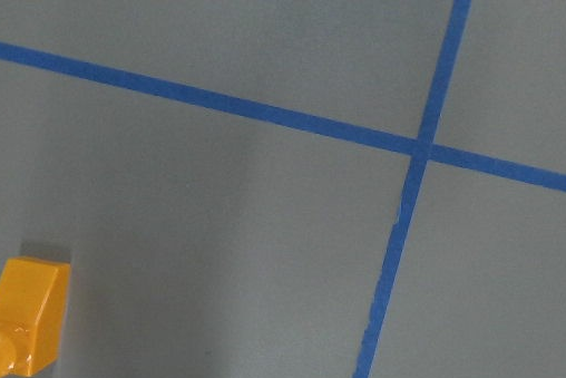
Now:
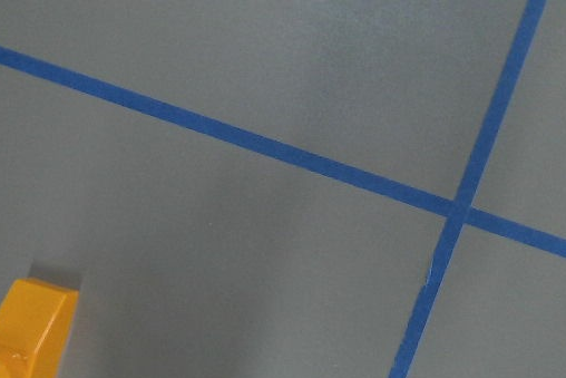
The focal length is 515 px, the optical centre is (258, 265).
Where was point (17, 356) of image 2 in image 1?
[19, 329]
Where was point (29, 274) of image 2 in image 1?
[21, 253]
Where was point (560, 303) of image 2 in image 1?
[525, 227]
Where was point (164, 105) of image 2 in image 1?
[128, 75]
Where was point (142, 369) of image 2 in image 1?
[139, 330]
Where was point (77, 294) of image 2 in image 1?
[69, 267]
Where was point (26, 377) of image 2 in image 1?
[30, 348]
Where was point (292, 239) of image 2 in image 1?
[266, 192]
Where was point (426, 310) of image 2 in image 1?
[399, 246]
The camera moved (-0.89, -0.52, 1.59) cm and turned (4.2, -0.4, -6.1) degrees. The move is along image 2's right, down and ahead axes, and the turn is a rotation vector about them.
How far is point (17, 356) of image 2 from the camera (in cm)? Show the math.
Match in image 1: (19, 329)
Lens distortion: small
Corrected for the turn = (19, 329) rotated by (-4.2, 0.4, 6.1) degrees = (13, 342)
Shift in y = 342 − 356 = -14 px
Pixels from centre = 342 − 265 = 77 px
Depth = (focal length × move down − pixels from centre × move ahead) / shift = (515 × (-0.52) − 77 × 1.59) / (-14) = (-267.8 − 122.43) / (-14) = -390.23 / (-14) = 27.9 cm
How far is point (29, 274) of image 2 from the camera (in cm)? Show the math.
Match in image 1: (21, 253)
Lens distortion: small
Corrected for the turn = (21, 253) rotated by (-4.2, 0.4, 6.1) degrees = (26, 266)
Shift in y = 266 − 274 = -8 px, too small to triangulate
Estimated depth ≈ 30.8 cm
